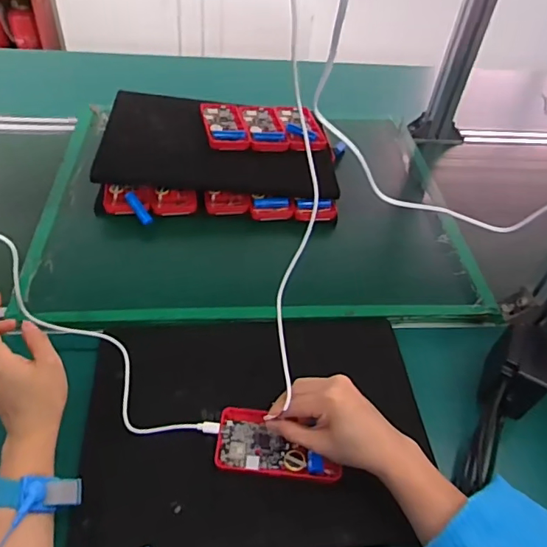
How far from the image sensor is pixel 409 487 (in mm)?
413

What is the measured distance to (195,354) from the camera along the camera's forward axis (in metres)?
0.556

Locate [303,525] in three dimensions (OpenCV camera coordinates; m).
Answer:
(0.027, 0.230, 0.456)

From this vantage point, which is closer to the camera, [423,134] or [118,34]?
[423,134]

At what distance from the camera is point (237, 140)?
778 mm

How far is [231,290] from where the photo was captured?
673mm

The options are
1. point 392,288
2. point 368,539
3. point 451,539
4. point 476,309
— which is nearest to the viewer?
point 451,539

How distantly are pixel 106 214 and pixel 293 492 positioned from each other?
44.6cm

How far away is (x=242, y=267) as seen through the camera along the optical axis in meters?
0.686

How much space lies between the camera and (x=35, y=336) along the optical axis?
46.1 centimetres

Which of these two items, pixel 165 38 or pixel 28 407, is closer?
pixel 28 407

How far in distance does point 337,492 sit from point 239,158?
19.58 inches

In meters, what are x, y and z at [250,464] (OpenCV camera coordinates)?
(-0.022, 0.183, 0.478)

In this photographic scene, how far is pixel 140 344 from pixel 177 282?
0.139 metres

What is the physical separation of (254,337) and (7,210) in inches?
25.55

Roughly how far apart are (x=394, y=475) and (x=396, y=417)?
129 mm

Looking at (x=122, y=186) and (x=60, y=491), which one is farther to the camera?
(x=122, y=186)

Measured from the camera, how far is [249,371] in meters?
0.545

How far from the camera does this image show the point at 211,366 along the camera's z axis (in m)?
0.549

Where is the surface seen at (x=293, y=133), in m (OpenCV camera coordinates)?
(0.032, -0.223, 0.795)

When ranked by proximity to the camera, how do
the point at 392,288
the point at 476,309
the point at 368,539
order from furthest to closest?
the point at 392,288
the point at 476,309
the point at 368,539

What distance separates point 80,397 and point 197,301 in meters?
0.197

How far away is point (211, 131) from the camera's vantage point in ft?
2.558
